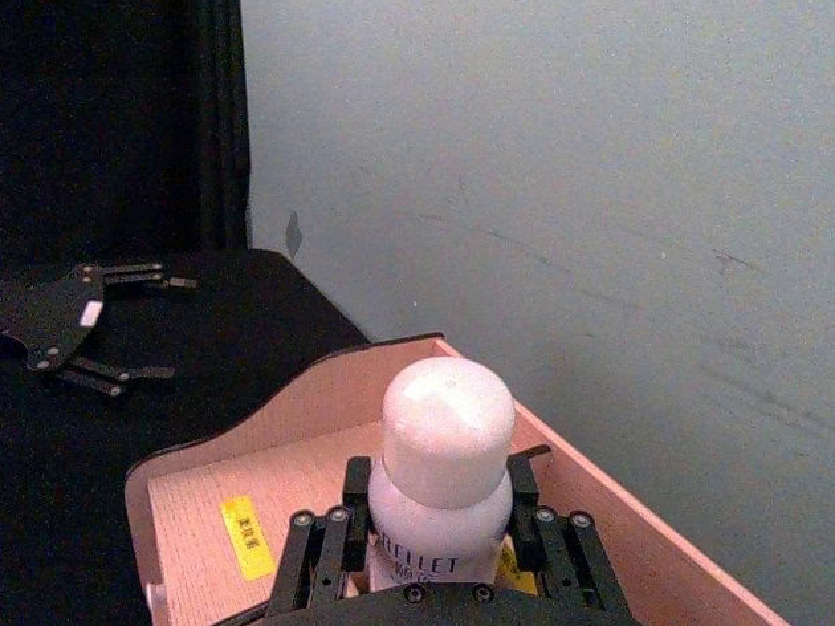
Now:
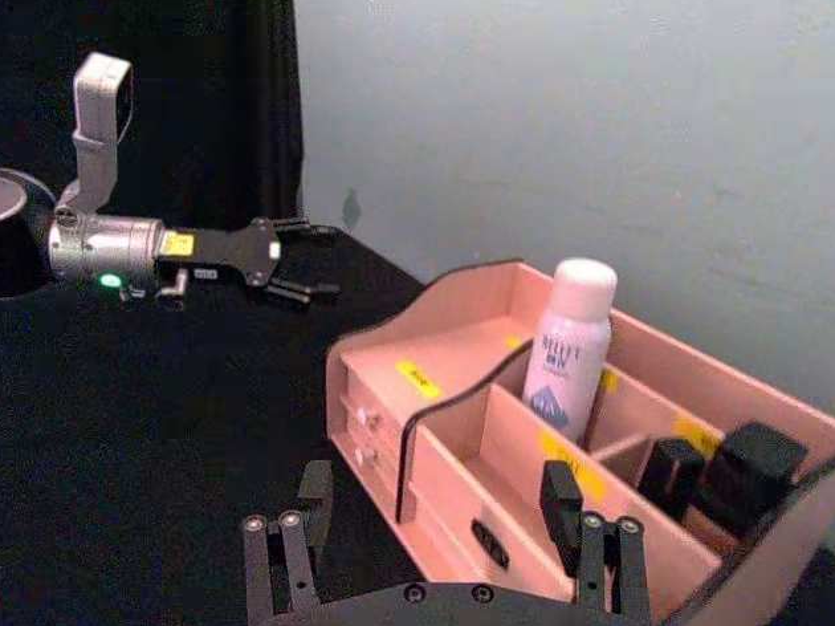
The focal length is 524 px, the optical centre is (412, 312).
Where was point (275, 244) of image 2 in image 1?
[94, 304]
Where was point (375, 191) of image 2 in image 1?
[316, 215]
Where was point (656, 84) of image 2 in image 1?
[633, 93]
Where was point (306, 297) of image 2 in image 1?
[118, 387]
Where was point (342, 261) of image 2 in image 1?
[271, 298]
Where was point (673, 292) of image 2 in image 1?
[653, 392]
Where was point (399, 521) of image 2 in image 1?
out of view
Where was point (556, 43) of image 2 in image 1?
[504, 35]
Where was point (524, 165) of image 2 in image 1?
[467, 196]
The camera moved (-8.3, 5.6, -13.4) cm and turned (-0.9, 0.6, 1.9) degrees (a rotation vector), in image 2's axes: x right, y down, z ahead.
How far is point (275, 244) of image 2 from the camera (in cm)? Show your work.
Match in image 1: (94, 304)
Lens distortion: small
Without the rotation = (94, 304) rotated by (0.9, -0.6, -1.9) degrees = (86, 306)
Shift in x = 86 - 275 = -189 px
Pixels from centre = 86 - 412 = -326 px
Depth = (focal length * move right - pixels from centre * move ahead) / shift = (524 * (-8.3) - (-326) * (-13.4)) / (-189) = (-4349.2 - 4368.4) / (-189) = -8717.6 / (-189) = 46.1 cm
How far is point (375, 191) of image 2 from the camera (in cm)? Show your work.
Match in image 1: (316, 215)
Lens distortion: small
Without the rotation = (316, 215) rotated by (0.9, -0.6, -1.9) degrees = (307, 210)
Shift in x = 307 - 375 = -68 px
Pixels from centre = 307 - 412 = -105 px
Depth = (focal length * move right - pixels from centre * move ahead) / shift = (524 * (-8.3) - (-105) * (-13.4)) / (-68) = (-4349.2 - 1407) / (-68) = -5756.2 / (-68) = 84.6 cm
